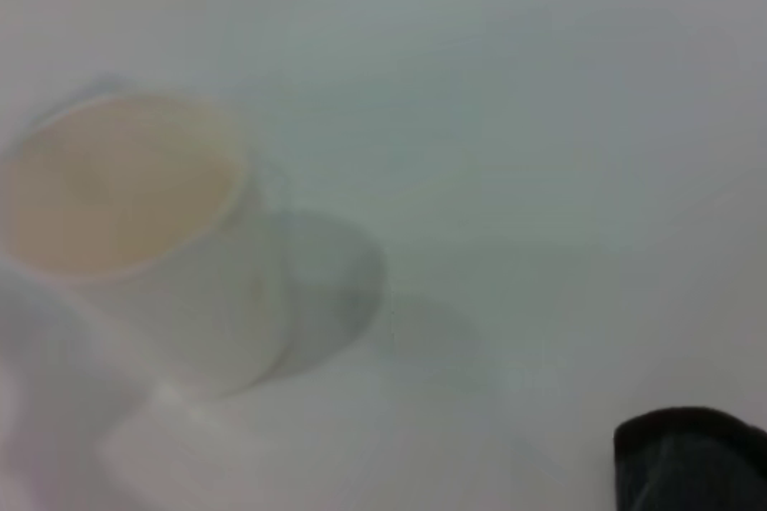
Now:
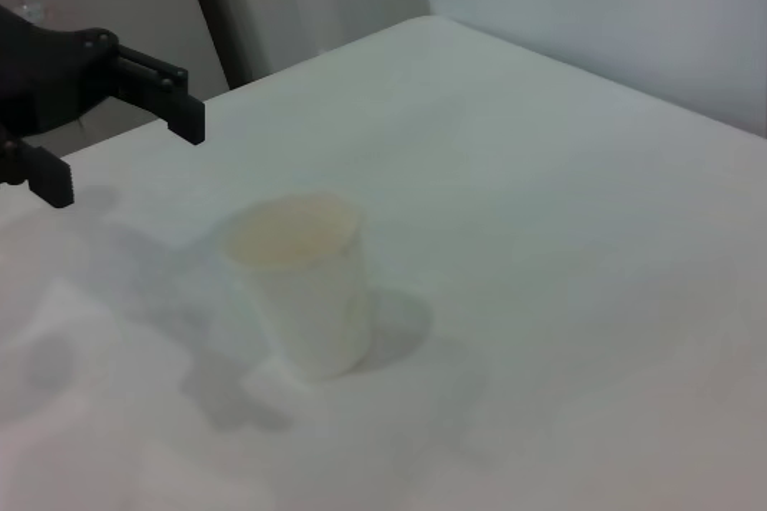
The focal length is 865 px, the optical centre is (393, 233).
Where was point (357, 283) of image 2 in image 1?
[267, 260]
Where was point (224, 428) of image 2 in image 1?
[83, 507]
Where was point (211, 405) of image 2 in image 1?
[56, 461]
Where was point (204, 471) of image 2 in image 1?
out of view
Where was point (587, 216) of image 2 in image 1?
[584, 54]
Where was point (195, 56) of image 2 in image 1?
out of view
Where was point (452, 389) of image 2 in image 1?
[441, 399]
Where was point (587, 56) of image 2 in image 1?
out of view
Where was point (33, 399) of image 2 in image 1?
out of view
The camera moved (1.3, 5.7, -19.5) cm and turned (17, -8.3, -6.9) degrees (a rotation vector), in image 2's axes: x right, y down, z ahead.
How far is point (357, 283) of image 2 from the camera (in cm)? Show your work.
Same point in image 1: (267, 260)
Lens distortion: small
Corrected for the turn = (267, 260) rotated by (-17, 8.3, 6.9) degrees = (372, 517)
Disparity in y = 517 - 283 = 234 px
Pixels from centre = 517 - 233 = 284 px
Depth = (focal length * move down - pixels from centre * move ahead) / disparity = (865 * 5.7 - 284 * (-19.5)) / 234 = (4930.5 - (-5538)) / 234 = 10468.5 / 234 = 44.7 cm
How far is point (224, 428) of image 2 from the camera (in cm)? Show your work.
Same point in image 1: (83, 507)
Lens distortion: small
Corrected for the turn = (83, 507) rotated by (-17, 8.3, 6.9) degrees = (136, 768)
Disparity in y = 768 - 428 = 340 px
Pixels from centre = 768 - 233 = 535 px
Depth = (focal length * move down - pixels from centre * move ahead) / disparity = (865 * 5.7 - 535 * (-19.5)) / 340 = (4930.5 - (-10432.5)) / 340 = 15363 / 340 = 45.2 cm
